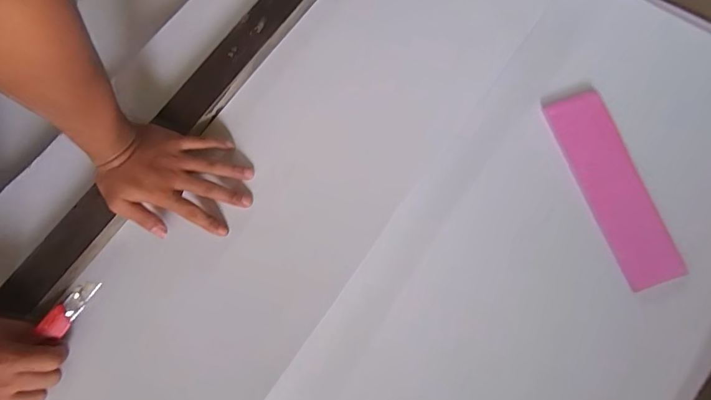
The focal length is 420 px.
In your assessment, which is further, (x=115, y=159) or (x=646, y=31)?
(x=646, y=31)

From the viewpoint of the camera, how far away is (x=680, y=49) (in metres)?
0.65

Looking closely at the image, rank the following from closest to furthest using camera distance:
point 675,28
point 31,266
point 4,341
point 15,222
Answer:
point 4,341 < point 31,266 < point 15,222 < point 675,28

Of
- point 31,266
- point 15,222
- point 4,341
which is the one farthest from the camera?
point 15,222

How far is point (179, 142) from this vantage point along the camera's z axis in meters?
0.52

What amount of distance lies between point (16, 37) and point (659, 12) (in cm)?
78.7

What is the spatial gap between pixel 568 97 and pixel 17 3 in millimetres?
623

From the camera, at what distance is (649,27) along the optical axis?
653 millimetres

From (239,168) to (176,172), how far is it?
7.5 centimetres

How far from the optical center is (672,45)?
653 millimetres

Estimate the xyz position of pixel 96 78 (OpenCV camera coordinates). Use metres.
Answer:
(-0.227, -0.107, 0.370)

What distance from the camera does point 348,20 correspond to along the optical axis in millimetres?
625

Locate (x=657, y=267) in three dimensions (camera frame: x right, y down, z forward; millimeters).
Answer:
(384, 86, 537)

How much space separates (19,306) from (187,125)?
28.0cm

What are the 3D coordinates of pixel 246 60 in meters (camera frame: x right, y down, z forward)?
(-0.148, -0.190, 0.573)

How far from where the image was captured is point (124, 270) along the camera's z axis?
0.52m

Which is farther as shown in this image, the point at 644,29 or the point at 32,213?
the point at 644,29

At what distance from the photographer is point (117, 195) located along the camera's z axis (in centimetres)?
48.9

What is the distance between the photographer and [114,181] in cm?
48.7

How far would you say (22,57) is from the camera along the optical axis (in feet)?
0.98

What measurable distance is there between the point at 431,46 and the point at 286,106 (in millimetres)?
236

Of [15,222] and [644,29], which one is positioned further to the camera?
[644,29]

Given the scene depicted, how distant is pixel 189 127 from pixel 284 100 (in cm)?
14.3
